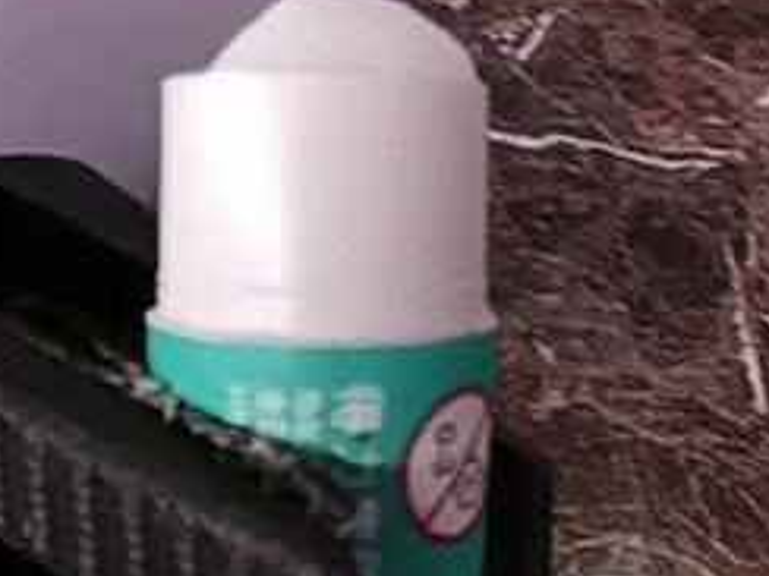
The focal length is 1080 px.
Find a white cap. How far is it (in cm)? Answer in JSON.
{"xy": [319, 212], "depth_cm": 6.5}
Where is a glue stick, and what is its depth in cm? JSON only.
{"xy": [319, 316], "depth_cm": 6.5}
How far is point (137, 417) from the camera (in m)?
0.07
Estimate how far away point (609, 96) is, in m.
0.51
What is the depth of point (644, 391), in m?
0.42
